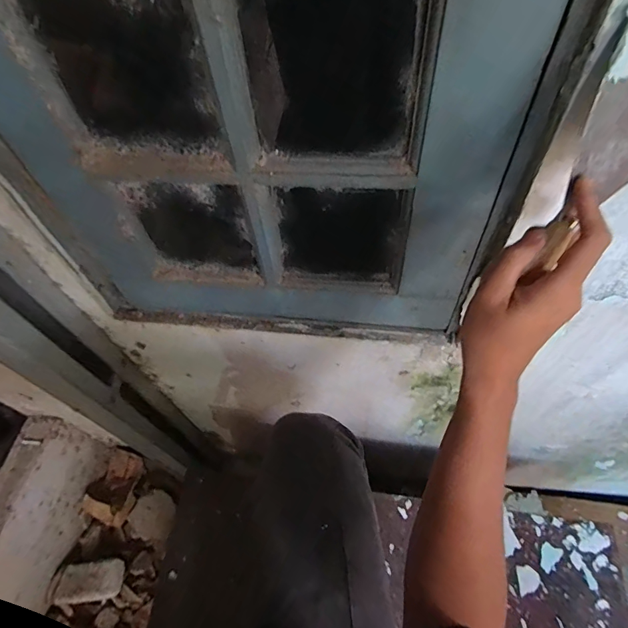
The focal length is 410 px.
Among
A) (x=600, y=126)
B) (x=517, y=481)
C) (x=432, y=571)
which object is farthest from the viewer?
(x=517, y=481)

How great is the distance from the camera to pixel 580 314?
0.528 m

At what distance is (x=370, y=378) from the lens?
755 mm

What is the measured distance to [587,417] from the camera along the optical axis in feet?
2.606

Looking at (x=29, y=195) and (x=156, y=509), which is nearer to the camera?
(x=29, y=195)

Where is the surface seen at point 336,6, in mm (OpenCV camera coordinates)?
(17, -228, 307)

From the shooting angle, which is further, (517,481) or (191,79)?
(517,481)

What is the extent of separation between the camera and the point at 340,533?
0.507m

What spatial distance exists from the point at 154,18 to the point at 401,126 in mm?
219

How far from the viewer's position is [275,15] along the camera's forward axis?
0.318 m

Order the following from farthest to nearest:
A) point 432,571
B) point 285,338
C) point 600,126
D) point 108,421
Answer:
1. point 108,421
2. point 285,338
3. point 432,571
4. point 600,126

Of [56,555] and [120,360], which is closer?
[120,360]

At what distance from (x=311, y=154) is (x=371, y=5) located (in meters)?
0.133

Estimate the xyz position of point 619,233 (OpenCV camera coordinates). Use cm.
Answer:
(29.8, -7.9, 40.3)

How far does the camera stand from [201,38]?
324 mm

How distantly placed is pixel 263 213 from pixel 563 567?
0.899 meters

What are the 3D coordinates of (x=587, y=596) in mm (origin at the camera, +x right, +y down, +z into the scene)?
(530, 547, 800)

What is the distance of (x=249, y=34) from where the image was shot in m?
0.328

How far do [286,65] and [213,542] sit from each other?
0.771 m

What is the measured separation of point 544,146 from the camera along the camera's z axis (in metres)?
0.340

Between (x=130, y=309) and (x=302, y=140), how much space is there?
44.1cm

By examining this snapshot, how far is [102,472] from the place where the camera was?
1.533m

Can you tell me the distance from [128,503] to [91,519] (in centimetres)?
15.8
